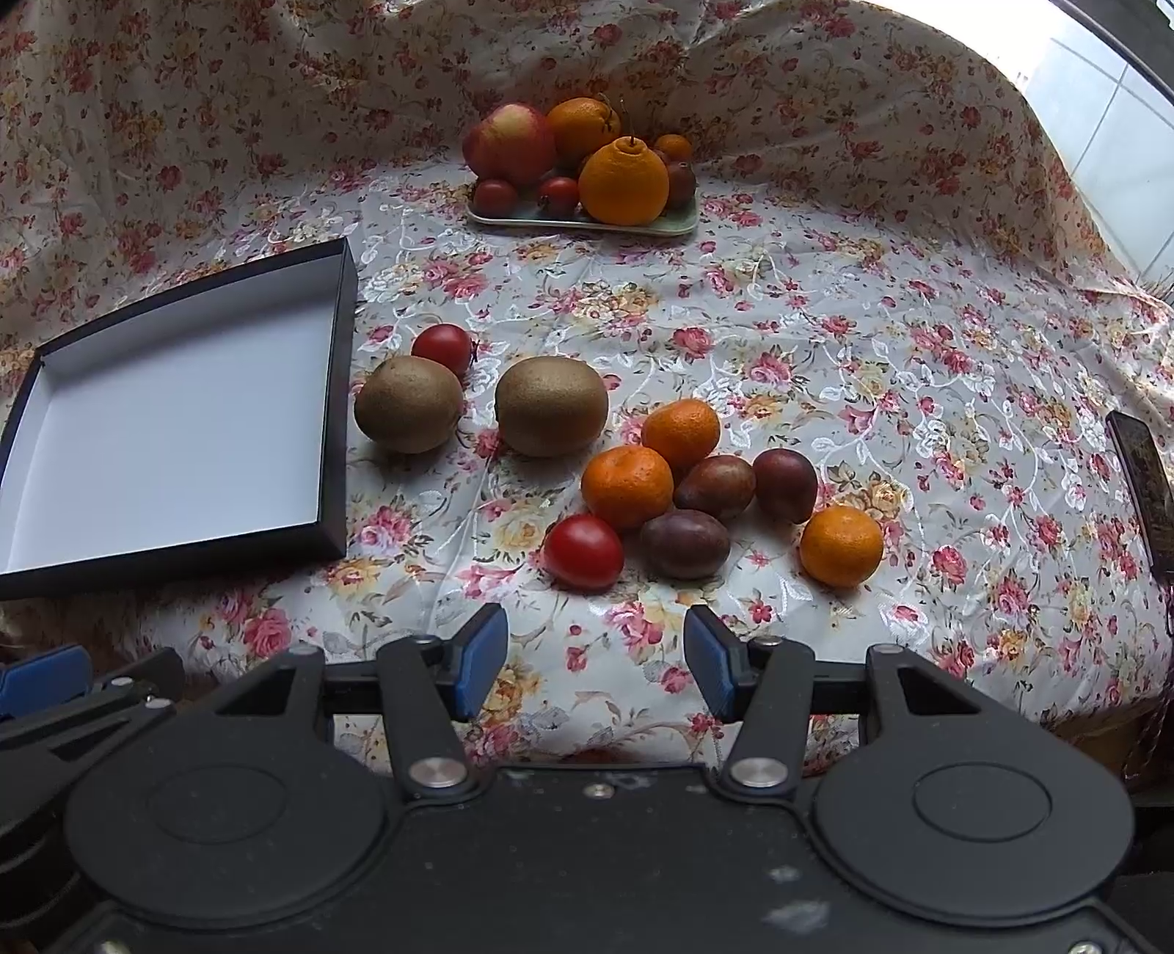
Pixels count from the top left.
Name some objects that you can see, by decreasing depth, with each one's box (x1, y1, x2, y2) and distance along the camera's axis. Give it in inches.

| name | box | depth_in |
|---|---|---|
| rectangular plate | [467, 197, 699, 237] | 15.6 |
| red tomato | [538, 177, 579, 218] | 14.7 |
| red tomato | [472, 180, 519, 218] | 14.7 |
| red apple | [462, 103, 556, 189] | 14.0 |
| red tomato | [411, 324, 473, 377] | 11.4 |
| brown kiwi | [495, 356, 609, 457] | 10.2 |
| brown kiwi | [354, 356, 464, 454] | 10.0 |
| red tomato | [542, 514, 624, 591] | 9.4 |

